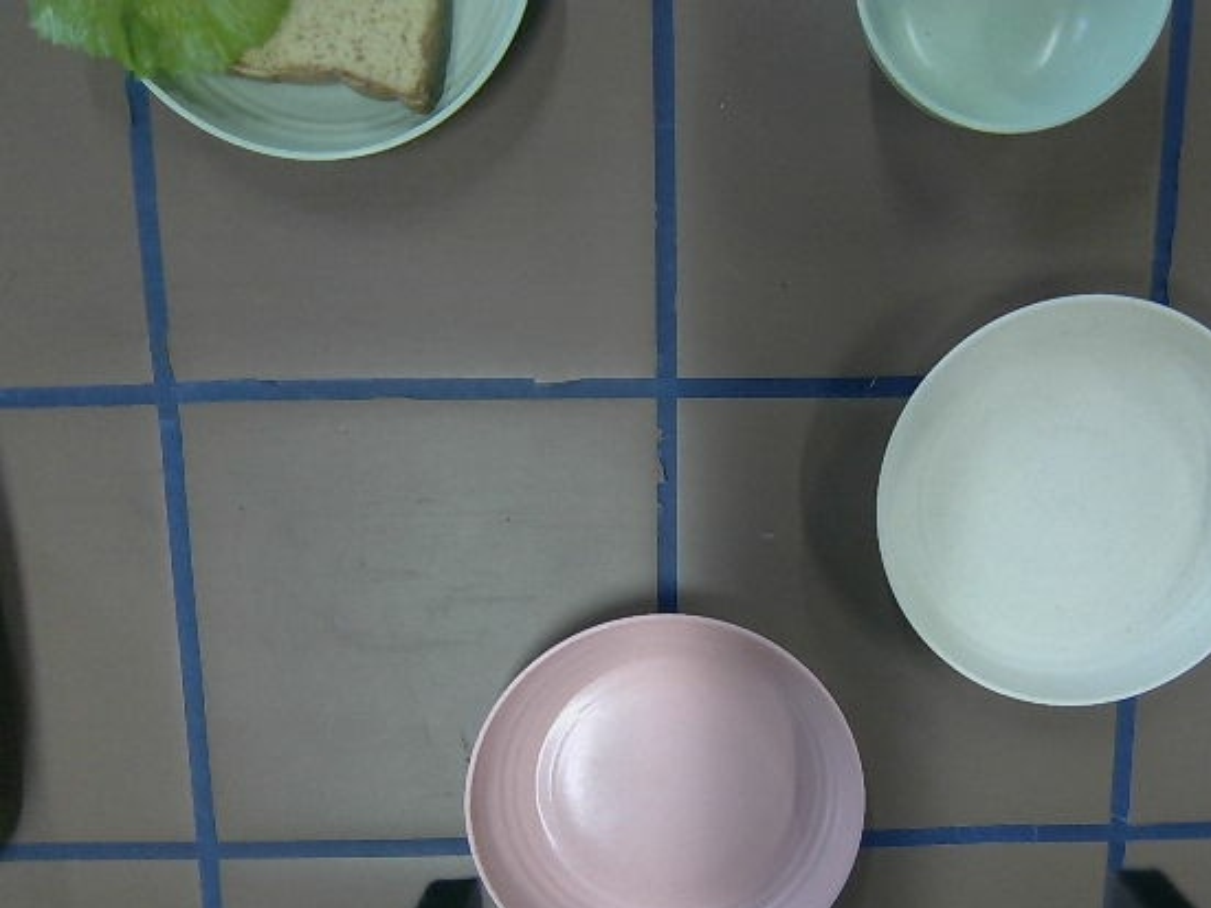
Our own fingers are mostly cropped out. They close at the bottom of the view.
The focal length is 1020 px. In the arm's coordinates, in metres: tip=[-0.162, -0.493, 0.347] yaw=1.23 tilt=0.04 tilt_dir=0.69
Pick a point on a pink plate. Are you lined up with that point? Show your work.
Pink plate: pixel (667, 790)
Spot straight below the gripper: (711, 549)
Offset right in the image ≈ -0.027 m
Offset up in the image ≈ -0.128 m
Image right, in the arm's axes = (cos(yaw), sin(yaw)) = (cos(1.23), sin(1.23)) = (0.334, 0.942)
Image up, in the arm's axes = (-sin(yaw), cos(yaw)) = (-0.942, 0.334)
Move = offset right × image right + offset up × image up = -0.027 × (0.334, 0.942) + (-0.128) × (-0.942, 0.334) = (0.112, -0.068) m
Goal = tip + move = (-0.162, -0.493) + (0.112, -0.068) = (-0.050, -0.561) m
Length of the move = √(0.112² + (-0.068)²) = 0.131 m
Lined up (within 0.02 m)? 0.131 ≥ 0.02, so no
